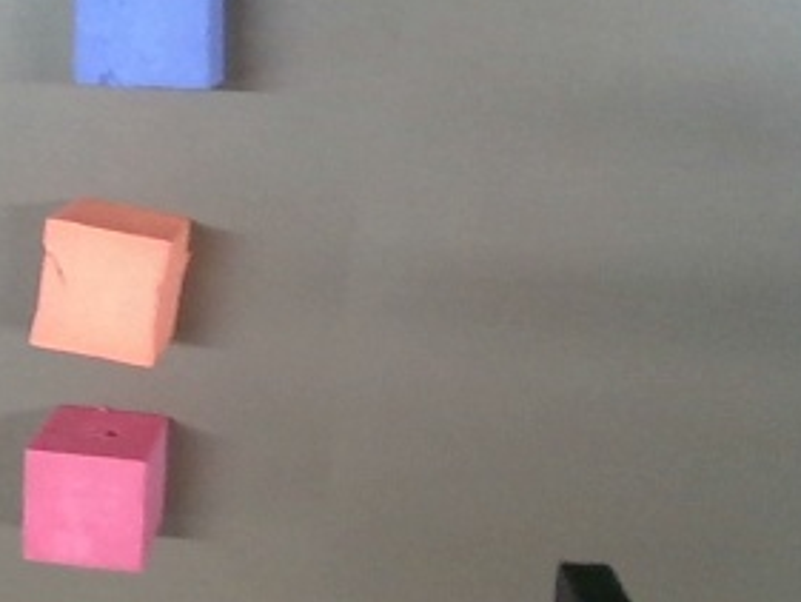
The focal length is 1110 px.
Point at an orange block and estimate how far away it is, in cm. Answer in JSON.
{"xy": [115, 258], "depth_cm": 51.7}
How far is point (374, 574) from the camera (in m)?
0.60
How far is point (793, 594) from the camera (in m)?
0.59
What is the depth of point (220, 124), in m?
0.56
